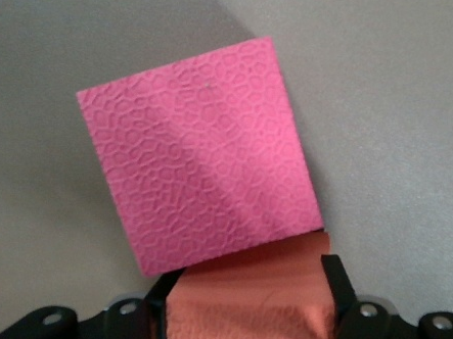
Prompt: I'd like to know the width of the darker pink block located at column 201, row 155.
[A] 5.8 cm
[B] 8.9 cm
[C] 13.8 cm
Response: A

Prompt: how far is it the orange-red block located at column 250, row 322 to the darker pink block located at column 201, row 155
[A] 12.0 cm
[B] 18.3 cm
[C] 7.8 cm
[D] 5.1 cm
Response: D

